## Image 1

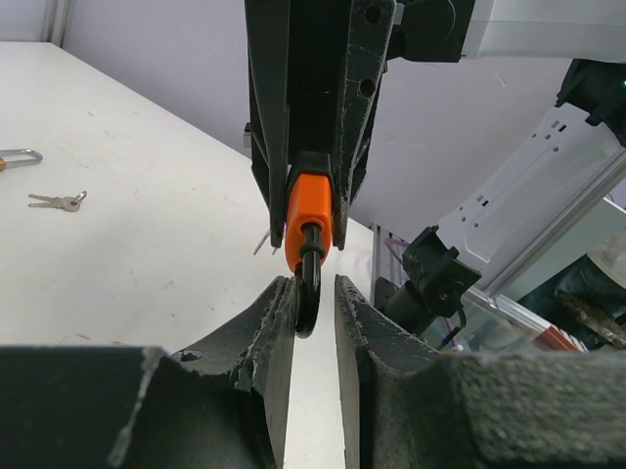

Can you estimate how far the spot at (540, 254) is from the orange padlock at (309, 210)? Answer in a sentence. That's roughly 76 cm.
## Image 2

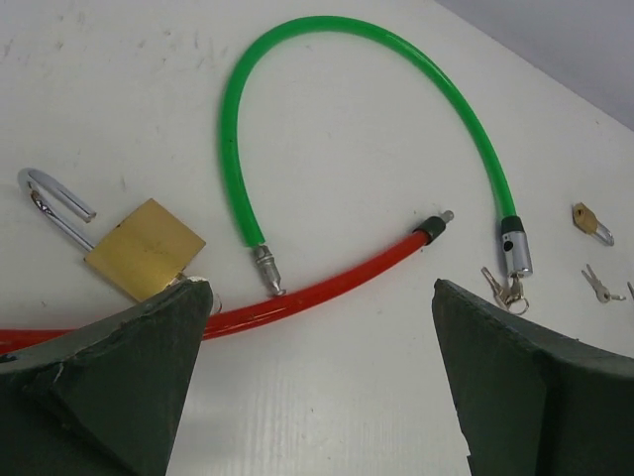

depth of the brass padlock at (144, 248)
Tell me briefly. 20 cm or so.
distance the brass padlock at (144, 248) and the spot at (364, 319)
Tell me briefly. Just about 15 cm.
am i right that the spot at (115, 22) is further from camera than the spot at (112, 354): yes
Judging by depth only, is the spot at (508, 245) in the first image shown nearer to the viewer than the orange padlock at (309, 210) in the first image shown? no
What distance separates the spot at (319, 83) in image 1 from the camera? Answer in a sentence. The depth is 21 cm.
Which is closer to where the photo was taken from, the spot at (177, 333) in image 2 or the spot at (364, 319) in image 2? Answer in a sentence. The spot at (177, 333) in image 2 is closer to the camera.
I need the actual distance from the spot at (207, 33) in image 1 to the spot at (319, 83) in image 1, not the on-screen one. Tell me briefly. 60 cm
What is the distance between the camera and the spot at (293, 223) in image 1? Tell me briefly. 16 cm or so.
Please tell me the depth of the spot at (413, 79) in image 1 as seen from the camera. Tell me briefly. Around 67 cm.
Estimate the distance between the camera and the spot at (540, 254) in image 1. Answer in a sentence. It's about 77 cm away.
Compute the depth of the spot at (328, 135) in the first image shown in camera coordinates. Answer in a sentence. Its depth is about 22 cm.
